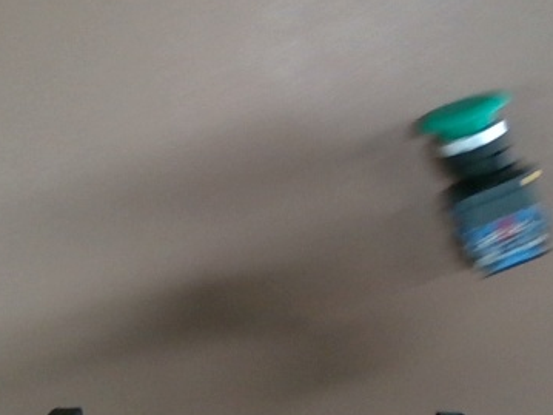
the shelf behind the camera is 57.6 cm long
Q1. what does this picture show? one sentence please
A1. a blurry view of what looks like a push button with a green mushroom-shaped top, a pale ring and a dark body with a blue label, lying on a plain brownish-grey surface.

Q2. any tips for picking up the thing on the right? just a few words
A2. grip it by the sides of its body

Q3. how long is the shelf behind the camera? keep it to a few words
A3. 57.6 cm

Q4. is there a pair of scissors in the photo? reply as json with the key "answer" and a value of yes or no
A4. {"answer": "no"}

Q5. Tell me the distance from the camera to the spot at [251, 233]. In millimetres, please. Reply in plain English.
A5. It's 301 millimeters away.

